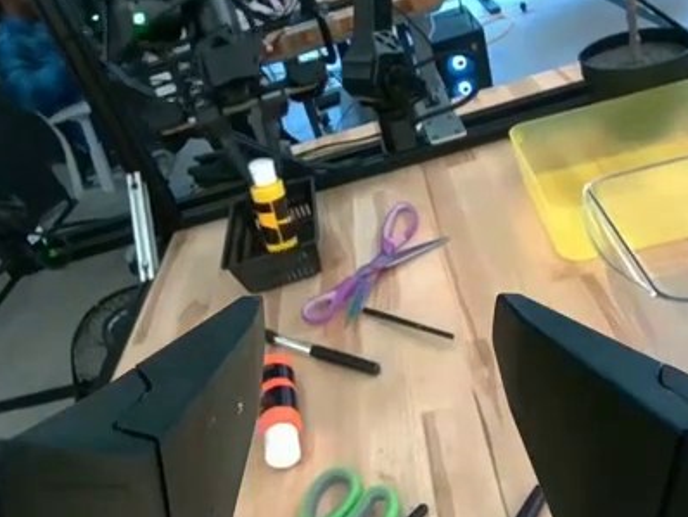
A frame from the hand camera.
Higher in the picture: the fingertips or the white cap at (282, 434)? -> the fingertips
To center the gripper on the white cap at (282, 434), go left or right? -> left
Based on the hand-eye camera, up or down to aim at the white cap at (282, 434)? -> down
